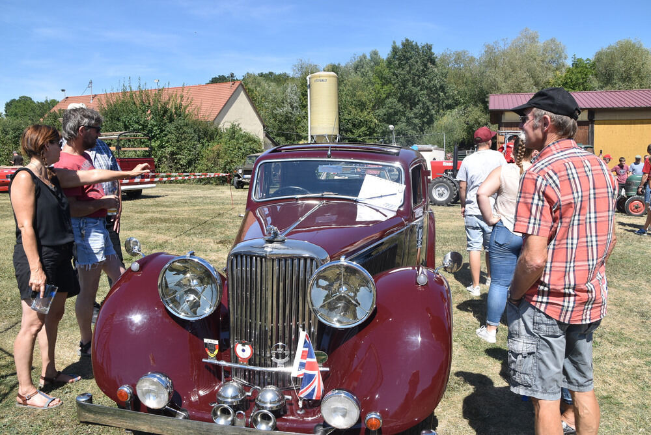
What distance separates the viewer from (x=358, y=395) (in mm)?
2309

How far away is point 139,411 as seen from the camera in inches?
101

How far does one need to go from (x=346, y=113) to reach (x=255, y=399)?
128 feet

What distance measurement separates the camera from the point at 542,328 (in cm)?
219

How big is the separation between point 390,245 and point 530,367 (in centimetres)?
142

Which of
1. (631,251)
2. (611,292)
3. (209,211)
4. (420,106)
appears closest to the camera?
(611,292)

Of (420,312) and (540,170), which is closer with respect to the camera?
(540,170)

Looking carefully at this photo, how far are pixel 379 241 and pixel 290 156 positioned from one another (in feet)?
4.42

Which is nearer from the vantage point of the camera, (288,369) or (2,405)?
(288,369)

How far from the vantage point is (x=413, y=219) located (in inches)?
155

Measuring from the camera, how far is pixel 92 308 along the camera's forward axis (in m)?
3.81

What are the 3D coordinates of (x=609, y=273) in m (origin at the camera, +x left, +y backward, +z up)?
(-4.13, -6.70, -0.81)

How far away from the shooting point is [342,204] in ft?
12.0

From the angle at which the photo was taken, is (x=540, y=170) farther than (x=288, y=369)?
No

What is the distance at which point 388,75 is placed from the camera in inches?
2169

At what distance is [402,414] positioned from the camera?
2229mm

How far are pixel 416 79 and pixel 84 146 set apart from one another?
53.2m

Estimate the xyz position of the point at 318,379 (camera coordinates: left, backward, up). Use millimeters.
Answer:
(36, -2408, -849)

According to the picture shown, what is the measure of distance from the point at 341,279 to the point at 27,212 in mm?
2098

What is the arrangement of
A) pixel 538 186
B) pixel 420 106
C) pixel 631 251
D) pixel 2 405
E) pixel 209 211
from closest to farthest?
pixel 538 186 → pixel 2 405 → pixel 631 251 → pixel 209 211 → pixel 420 106

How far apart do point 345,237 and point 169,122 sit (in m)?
23.2

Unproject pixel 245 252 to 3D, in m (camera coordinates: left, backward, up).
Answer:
(0.45, -2.59, -0.20)

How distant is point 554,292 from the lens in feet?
7.10
